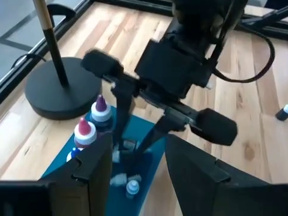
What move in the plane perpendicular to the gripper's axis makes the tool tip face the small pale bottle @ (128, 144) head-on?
left 0.6 cm and down 10.5 cm

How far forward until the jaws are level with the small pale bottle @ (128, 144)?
18.1 cm

